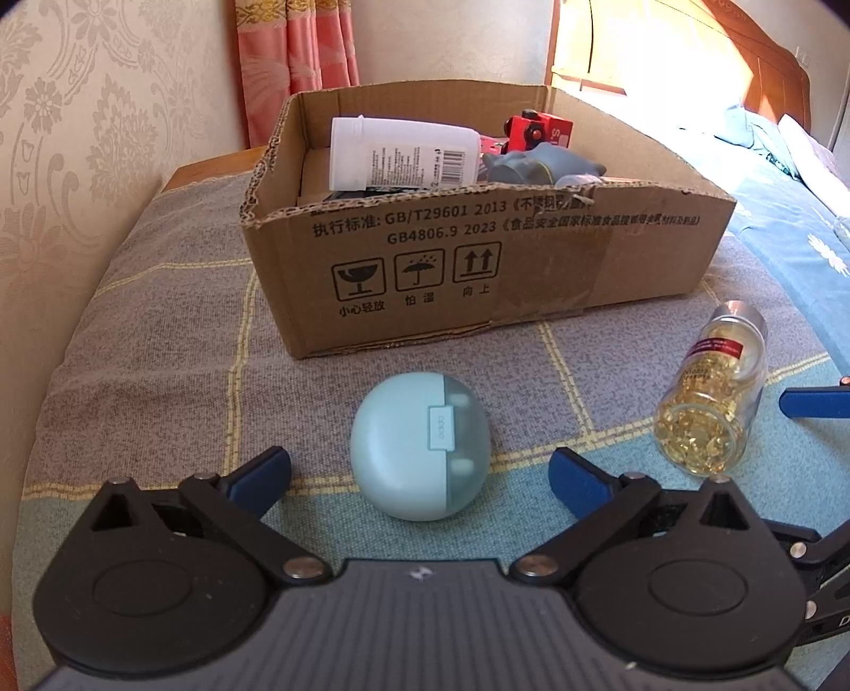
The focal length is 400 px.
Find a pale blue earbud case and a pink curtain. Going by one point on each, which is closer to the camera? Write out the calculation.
Pale blue earbud case: pixel (409, 446), depth ≈ 13.2 cm
Pink curtain: pixel (298, 48), depth ≈ 57.3 cm
Compare the depths: 13.2 < 57.3
Closer: pale blue earbud case
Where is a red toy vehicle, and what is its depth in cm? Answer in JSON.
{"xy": [537, 130], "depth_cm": 24.3}
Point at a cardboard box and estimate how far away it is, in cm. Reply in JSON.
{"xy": [531, 265], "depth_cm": 16.6}
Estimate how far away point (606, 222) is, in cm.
15.5
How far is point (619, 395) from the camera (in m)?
0.172
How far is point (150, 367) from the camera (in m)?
0.172
